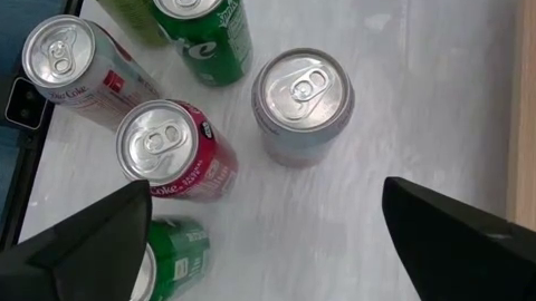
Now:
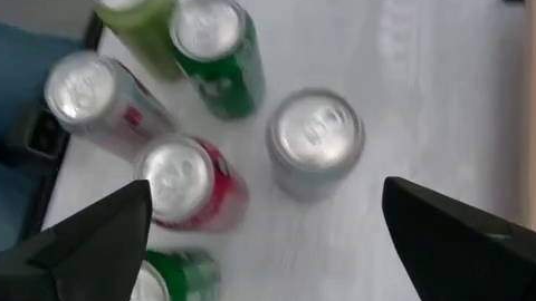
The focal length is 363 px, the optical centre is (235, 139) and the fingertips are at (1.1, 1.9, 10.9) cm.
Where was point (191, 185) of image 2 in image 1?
[176, 151]
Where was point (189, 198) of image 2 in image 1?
[174, 165]
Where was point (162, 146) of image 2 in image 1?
[145, 112]
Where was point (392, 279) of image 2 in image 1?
[380, 246]
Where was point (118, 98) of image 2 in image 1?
[98, 63]
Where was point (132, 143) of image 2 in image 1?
[114, 109]
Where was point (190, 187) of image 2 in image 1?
[175, 153]
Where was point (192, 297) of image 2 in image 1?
[180, 264]
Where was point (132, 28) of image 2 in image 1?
out of view
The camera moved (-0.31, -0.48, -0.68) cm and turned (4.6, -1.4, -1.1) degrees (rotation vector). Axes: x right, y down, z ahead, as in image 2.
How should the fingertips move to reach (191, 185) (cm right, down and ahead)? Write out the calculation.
In image 1: (176, 151)
Lens distortion: small
Corrected for the turn = (176, 151) rotated by (-4.6, 1.4, 1.1) degrees = (184, 179)
Disparity in x = 184 - 191 = -7 px, too small to triangulate
Depth by eye ~ 23.0 cm
Right of the camera = (x - centre x) * depth / focal length = (191 - 235) * 23.0 / 363 = -2.8 cm
Down from the camera = (y - centre y) * depth / focal length = (185 - 139) * 23.0 / 363 = 2.9 cm
From the fingertips = (right, down, depth) - fingertips = (-2.8, 2.9, 23.0) - (1.1, 1.9, 10.9) = (-3.9, 1.0, 12.1) cm
Between the fingers? no
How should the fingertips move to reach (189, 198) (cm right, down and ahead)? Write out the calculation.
In image 1: (174, 165)
Lens distortion: small
Corrected for the turn = (174, 165) rotated by (-4.6, 1.4, 1.1) degrees = (182, 193)
Disparity in x = 182 - 189 = -7 px, too small to triangulate
Depth by eye ~ 22.8 cm
Right of the camera = (x - centre x) * depth / focal length = (189 - 235) * 22.8 / 363 = -2.9 cm
Down from the camera = (y - centre y) * depth / focal length = (198 - 139) * 22.8 / 363 = 3.7 cm
From the fingertips = (right, down, depth) - fingertips = (-2.9, 3.7, 22.8) - (1.1, 1.9, 10.9) = (-4.0, 1.8, 11.9) cm
Between the fingers? no
